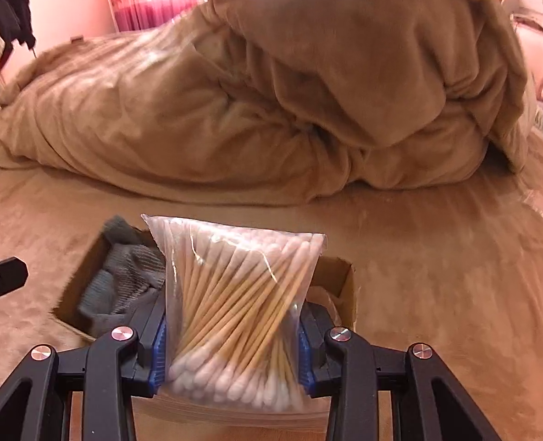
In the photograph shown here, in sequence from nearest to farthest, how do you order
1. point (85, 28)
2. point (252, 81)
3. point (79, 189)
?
point (252, 81)
point (79, 189)
point (85, 28)

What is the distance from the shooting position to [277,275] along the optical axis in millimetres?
100

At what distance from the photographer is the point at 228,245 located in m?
0.10

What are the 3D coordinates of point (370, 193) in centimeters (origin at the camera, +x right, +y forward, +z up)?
(14.9, 40.4, 3.8)

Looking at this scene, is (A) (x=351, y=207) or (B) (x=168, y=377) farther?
(A) (x=351, y=207)

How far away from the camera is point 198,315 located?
0.295ft

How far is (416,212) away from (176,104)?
14.20 inches

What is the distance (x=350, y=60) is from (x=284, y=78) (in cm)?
10.6

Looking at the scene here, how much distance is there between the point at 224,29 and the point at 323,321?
0.41m

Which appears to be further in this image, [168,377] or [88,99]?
[88,99]

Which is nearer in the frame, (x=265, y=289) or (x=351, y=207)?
(x=265, y=289)

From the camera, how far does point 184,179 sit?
38.5cm

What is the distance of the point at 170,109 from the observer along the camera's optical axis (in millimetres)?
324

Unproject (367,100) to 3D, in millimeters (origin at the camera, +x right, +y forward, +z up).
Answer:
(99, 253, 117)

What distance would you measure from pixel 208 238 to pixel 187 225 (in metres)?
0.01

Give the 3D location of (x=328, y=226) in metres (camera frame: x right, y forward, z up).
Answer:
(0.073, 0.358, -0.008)

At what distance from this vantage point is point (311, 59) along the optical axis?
0.757ft

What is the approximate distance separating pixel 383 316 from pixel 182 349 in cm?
23.7

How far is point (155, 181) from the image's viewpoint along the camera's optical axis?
39.4 centimetres

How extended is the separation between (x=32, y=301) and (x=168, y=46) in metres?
0.51

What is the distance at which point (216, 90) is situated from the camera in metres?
0.34

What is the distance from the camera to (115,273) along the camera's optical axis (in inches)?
9.39

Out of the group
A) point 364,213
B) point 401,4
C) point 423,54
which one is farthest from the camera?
point 364,213
